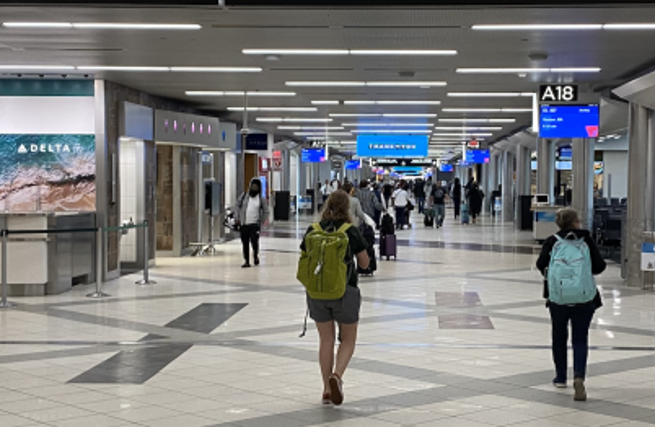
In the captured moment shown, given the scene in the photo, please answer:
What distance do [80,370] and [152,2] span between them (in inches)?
224

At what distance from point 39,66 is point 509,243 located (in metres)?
16.2

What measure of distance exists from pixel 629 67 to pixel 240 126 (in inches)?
703

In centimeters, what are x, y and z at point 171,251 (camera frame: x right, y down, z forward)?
(-354, 88, 2476)

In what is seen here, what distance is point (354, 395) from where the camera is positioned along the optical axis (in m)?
8.71

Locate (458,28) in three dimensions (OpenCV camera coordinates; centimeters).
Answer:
(148, -208, 1211)

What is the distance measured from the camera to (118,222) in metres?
20.9

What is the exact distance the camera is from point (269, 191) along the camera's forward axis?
42.4m

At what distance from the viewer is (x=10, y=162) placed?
19715mm

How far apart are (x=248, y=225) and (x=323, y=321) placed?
14.0 meters

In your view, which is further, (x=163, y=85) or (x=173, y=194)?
(x=173, y=194)

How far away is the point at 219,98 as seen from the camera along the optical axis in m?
24.0

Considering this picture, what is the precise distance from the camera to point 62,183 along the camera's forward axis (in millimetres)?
19698

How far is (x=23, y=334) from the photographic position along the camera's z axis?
12203 mm

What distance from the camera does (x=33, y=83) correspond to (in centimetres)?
1947

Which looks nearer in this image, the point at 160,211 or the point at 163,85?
the point at 163,85

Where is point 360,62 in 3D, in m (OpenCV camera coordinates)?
(0.51, -2.26, 16.21)

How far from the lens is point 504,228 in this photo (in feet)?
127

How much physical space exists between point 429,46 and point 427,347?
4505mm

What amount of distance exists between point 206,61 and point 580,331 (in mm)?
9059
